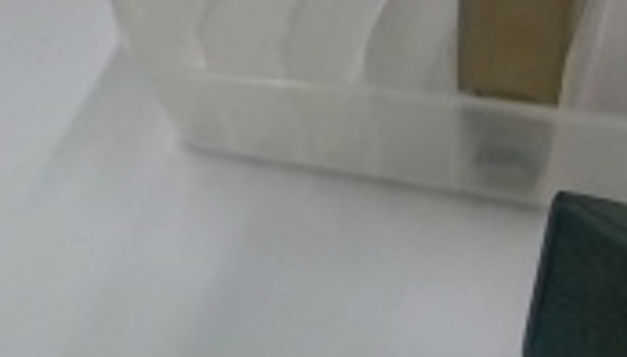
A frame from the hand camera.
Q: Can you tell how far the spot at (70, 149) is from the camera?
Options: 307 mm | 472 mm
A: 307 mm
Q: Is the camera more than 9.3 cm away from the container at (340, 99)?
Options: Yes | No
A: Yes
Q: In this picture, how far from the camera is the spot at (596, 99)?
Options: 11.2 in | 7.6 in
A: 11.2 in
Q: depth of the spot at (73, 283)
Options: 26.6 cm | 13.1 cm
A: 26.6 cm
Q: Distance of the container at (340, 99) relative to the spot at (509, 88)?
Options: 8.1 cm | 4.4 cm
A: 4.4 cm
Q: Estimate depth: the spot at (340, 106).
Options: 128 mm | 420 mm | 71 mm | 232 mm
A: 232 mm
